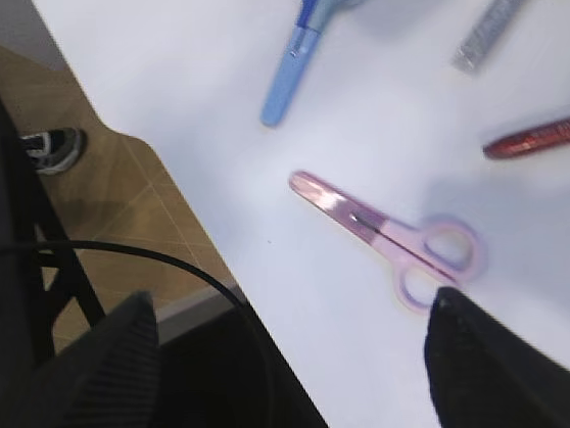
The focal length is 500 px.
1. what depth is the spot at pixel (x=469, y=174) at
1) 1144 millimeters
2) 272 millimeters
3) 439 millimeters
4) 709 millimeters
2
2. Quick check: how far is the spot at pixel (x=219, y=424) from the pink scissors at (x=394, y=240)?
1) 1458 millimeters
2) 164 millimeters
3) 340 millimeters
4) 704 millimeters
3
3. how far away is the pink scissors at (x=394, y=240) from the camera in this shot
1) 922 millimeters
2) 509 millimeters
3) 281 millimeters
3
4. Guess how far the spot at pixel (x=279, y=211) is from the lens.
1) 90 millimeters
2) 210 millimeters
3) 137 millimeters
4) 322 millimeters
4
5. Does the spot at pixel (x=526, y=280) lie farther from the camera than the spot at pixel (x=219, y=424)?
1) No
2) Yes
1
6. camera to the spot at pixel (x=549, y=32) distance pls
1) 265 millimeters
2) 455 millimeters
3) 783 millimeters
1
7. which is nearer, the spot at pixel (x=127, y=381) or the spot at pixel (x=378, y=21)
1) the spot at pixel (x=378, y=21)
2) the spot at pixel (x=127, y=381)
2
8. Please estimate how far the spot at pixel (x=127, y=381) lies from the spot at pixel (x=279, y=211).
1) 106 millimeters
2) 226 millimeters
2
